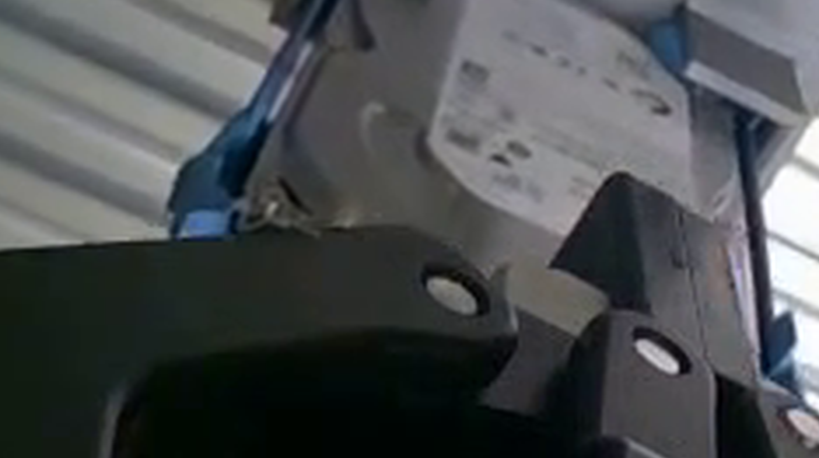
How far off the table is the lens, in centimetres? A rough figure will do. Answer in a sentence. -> The camera is at 35 cm.
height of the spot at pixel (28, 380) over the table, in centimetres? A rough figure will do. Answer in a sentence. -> It's 29 cm up.
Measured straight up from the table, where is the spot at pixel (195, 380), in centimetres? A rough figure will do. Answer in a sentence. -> Its height is 28 cm.
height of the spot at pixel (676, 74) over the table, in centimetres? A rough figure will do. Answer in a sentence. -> It's 3 cm up.
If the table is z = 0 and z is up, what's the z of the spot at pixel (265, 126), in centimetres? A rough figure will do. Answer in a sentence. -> It's 13 cm up.
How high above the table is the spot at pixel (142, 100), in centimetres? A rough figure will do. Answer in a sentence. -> It's 0 cm up.
